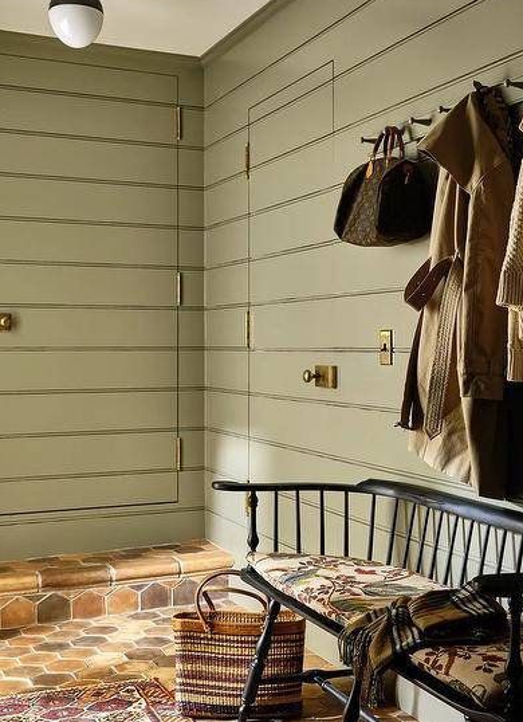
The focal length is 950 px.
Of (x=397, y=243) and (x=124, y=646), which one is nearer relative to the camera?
(x=397, y=243)

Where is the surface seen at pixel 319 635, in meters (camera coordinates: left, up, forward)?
(-0.23, -1.07, 3.74)

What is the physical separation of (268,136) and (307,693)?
2302 mm

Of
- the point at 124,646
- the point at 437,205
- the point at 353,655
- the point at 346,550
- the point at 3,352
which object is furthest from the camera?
the point at 3,352

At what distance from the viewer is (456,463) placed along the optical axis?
2.67 m

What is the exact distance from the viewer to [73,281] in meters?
4.73

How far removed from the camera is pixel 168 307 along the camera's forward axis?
492cm

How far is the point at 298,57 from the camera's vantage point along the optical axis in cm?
387

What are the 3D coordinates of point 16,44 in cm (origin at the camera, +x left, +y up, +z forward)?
(117, 152, 459)

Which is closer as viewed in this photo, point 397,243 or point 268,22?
point 397,243

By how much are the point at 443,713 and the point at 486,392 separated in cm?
112

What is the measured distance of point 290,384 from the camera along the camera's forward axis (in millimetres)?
4006

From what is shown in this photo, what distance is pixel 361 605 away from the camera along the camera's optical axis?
2.49 meters

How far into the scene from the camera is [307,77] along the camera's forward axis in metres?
3.79

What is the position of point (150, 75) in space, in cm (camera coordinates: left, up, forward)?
(57, 146, 487)

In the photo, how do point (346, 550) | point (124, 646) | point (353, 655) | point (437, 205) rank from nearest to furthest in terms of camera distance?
point (353, 655) → point (437, 205) → point (346, 550) → point (124, 646)

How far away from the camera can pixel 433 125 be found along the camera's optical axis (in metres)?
2.81

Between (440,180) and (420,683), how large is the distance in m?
1.37

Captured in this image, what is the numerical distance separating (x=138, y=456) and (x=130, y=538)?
1.34 ft

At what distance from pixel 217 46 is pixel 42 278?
56.1 inches

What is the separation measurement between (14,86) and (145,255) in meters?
1.02

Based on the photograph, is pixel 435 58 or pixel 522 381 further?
pixel 435 58

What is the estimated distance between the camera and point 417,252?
3.07 meters
